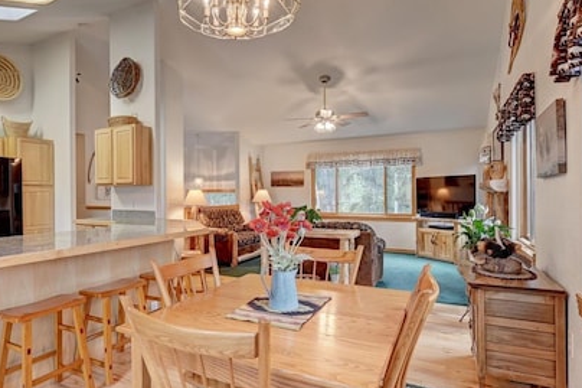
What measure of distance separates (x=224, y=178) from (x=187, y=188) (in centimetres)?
84

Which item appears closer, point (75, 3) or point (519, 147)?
point (75, 3)

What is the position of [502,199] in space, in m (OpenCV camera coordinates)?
(2.42, 0.07, 5.03)

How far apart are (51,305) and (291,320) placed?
59.0 inches

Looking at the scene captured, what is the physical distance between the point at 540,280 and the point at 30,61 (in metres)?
6.28

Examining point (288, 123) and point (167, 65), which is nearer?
point (167, 65)

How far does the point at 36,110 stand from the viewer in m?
5.17

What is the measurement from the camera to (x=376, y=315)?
1.76 metres

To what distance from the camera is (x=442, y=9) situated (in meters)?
4.38

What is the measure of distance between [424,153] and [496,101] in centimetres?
286

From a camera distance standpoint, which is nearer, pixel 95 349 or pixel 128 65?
pixel 95 349

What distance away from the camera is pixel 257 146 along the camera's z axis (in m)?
9.40

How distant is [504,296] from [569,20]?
147 cm

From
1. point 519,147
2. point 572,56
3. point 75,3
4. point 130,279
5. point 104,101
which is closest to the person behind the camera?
point 572,56

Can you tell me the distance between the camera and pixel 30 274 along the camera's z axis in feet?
7.35

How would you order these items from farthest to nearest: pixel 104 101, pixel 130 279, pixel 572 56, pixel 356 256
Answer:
pixel 104 101, pixel 130 279, pixel 356 256, pixel 572 56

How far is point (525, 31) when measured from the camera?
342cm

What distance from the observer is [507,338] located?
2473 millimetres

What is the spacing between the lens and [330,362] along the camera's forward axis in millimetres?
1259

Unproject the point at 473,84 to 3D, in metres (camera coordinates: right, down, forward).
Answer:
(2.59, -1.61, 6.20)

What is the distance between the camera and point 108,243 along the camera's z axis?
240cm

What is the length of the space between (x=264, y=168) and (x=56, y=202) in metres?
5.16

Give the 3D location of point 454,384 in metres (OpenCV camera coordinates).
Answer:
(1.02, 1.23, 2.73)
